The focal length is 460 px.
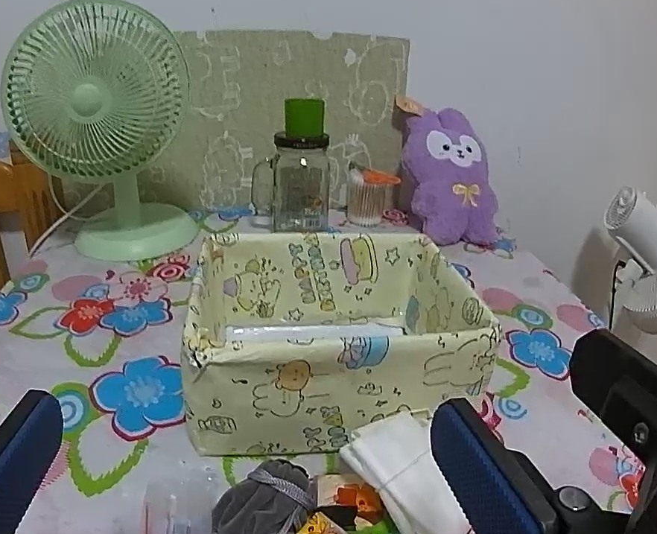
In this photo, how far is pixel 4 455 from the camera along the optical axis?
69 millimetres

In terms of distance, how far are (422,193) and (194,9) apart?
429mm

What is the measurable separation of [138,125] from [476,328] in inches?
15.05

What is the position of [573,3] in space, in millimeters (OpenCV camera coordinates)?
(480, -473, 659)

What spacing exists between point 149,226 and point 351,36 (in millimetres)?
414

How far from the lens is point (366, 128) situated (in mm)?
706

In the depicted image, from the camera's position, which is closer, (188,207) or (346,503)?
(346,503)

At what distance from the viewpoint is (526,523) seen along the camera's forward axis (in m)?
0.069

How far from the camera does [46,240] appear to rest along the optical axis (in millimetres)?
575

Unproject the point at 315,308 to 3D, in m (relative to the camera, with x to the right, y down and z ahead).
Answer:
(-0.011, 0.037, 0.405)

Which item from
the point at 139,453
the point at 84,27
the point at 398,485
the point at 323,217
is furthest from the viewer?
the point at 323,217

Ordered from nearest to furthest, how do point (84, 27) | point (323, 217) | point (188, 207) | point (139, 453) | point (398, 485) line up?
point (398, 485) → point (139, 453) → point (84, 27) → point (323, 217) → point (188, 207)

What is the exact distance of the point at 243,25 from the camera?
0.604 meters

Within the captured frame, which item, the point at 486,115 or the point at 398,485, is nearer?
the point at 398,485

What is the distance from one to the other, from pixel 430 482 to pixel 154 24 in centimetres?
47.1

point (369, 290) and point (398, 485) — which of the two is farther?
point (369, 290)

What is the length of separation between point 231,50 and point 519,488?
2.213 ft

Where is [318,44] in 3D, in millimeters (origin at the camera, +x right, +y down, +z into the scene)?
(-4, -334, 636)

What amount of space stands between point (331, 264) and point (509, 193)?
21.42 inches

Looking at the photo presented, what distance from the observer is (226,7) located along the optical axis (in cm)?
58.7

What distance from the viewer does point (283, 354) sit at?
0.244 m

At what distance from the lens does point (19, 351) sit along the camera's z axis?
0.350m

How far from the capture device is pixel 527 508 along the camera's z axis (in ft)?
0.235
